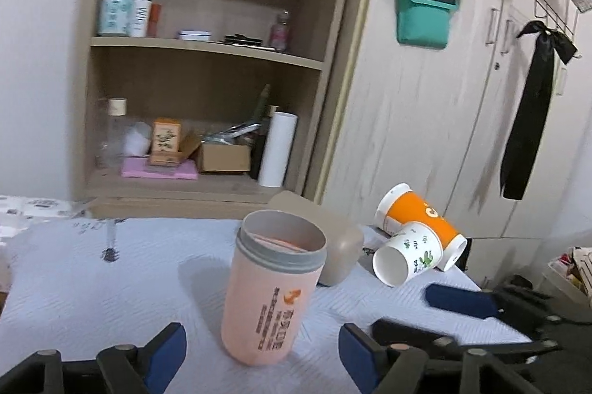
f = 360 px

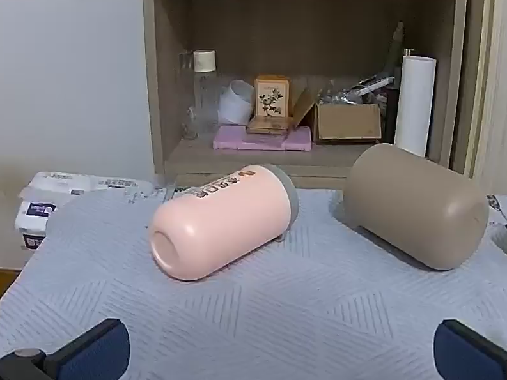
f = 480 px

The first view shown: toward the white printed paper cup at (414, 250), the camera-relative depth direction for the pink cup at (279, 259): farther
